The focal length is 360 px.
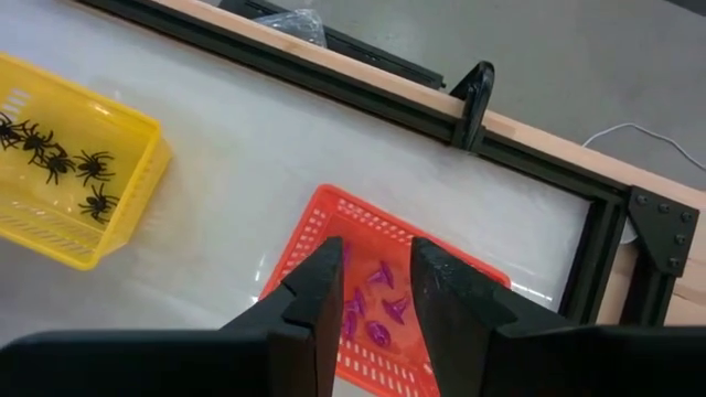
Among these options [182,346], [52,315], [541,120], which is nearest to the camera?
[182,346]

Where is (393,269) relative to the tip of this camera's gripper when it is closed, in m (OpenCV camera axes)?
(0.025, 0.042, 0.193)

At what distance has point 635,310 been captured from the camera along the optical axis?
0.985ft

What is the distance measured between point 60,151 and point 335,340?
1.067ft

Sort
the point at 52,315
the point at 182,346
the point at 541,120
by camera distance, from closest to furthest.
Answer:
the point at 182,346 → the point at 52,315 → the point at 541,120

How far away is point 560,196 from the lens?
31.5cm

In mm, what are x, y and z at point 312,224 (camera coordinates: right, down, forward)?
(-29, 21, 271)

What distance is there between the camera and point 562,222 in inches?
12.35

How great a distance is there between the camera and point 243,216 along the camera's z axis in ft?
0.993

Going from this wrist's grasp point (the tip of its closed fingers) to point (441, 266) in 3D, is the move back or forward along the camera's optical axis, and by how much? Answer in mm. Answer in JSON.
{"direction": "back", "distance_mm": 24}

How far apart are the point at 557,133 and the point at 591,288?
1034mm

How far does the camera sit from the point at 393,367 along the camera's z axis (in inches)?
11.22

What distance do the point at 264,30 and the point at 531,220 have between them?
0.284 m

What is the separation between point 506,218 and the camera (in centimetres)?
31.2

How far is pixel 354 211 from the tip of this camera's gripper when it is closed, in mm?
168

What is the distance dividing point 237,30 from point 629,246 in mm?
387

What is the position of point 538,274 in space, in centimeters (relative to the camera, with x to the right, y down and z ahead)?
(16.3, 6.7, 30.9)

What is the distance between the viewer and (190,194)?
0.992 ft

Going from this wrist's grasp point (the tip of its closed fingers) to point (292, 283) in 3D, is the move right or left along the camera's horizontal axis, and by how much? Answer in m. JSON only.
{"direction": "left", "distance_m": 0.023}

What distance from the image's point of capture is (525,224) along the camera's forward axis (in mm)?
312

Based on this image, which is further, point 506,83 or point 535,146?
point 506,83

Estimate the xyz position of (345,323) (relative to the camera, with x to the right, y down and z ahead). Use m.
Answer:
(-0.004, 0.104, 0.296)

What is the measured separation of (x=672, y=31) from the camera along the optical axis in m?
1.218

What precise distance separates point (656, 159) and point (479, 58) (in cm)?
68.0

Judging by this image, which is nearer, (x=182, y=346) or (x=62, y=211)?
(x=182, y=346)

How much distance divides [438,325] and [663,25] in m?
1.666

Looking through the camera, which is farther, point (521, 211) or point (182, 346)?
point (521, 211)
